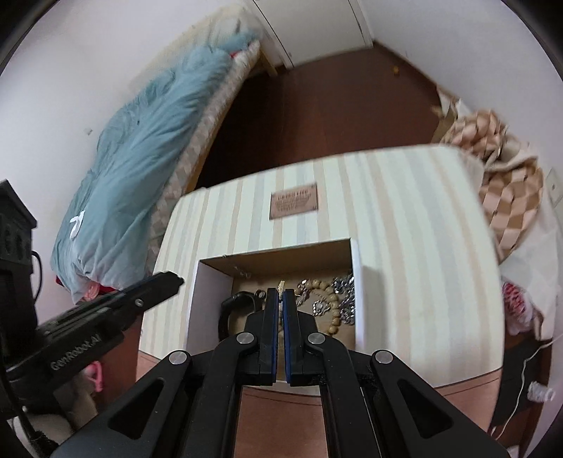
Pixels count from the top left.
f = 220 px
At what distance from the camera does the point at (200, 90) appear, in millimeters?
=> It's about 656 millimeters away.
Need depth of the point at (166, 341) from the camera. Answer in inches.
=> Around 12.0 inches.
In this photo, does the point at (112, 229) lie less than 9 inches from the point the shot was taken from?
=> No.
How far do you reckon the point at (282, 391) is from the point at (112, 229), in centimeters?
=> About 45.5 centimeters, straight-line.
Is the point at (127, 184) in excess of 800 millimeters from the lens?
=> No.
